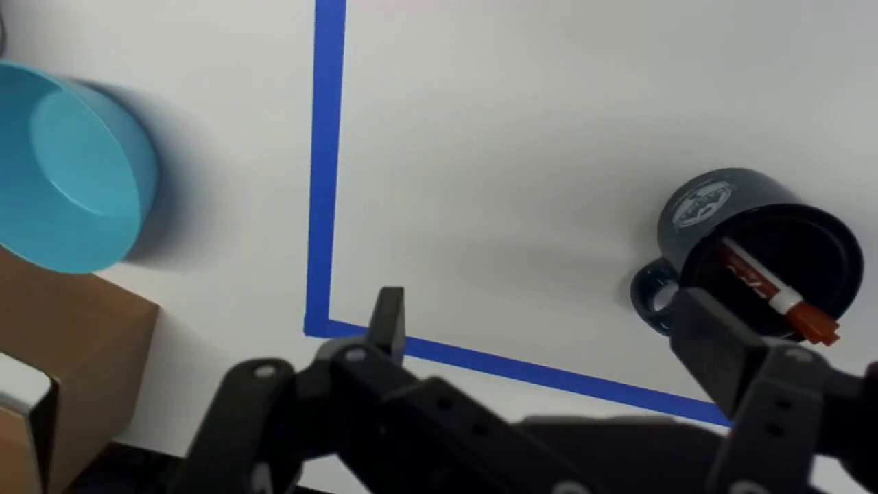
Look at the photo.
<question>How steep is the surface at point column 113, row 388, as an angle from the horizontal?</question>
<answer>Approx. 89 deg.</answer>
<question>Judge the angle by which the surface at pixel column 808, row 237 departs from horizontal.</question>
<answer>Approx. 62 deg.</answer>
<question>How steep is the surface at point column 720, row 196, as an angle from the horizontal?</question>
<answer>Approx. 88 deg.</answer>
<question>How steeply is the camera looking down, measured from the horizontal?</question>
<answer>Approx. 62 deg.</answer>
